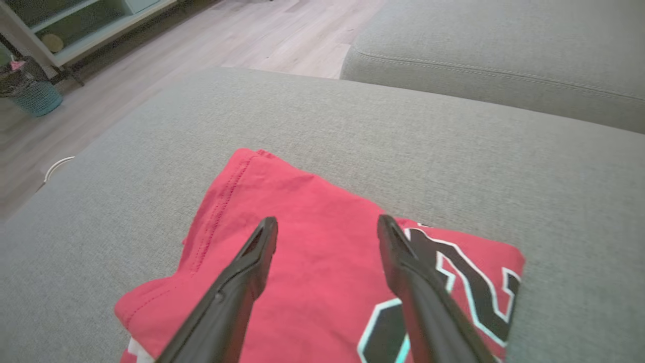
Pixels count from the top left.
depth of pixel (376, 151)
I'd say 25.3 cm.

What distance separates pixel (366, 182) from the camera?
Approximately 22.8 cm.

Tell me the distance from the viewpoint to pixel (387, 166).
Pixel (387, 166) sits about 23.6 cm away.

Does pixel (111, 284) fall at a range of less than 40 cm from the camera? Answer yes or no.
Yes.

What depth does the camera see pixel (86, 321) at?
Looks like 21.5 cm.

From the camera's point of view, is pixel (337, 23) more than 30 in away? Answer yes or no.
Yes.

